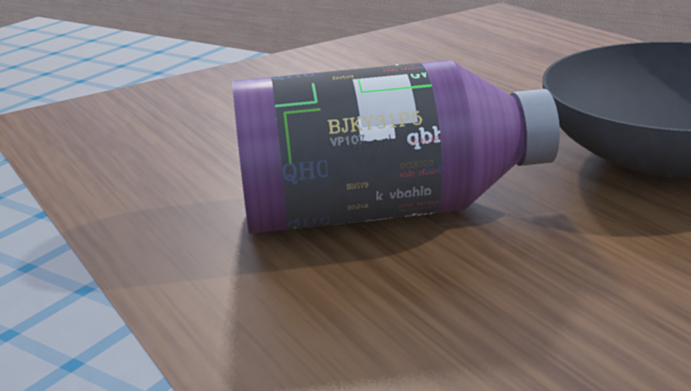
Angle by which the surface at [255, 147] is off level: 62 degrees
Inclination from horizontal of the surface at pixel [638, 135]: 84 degrees
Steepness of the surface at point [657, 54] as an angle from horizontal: 78 degrees
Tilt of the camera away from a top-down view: 64 degrees
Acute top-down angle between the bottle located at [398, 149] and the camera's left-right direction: 7 degrees
